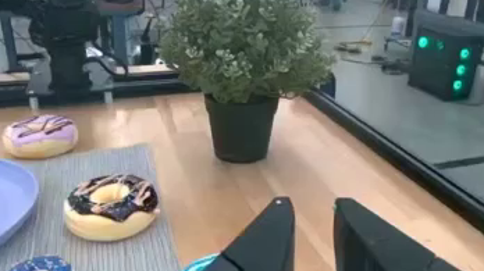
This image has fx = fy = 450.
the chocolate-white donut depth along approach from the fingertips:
25 centimeters.
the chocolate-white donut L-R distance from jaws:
14 centimeters to the left.
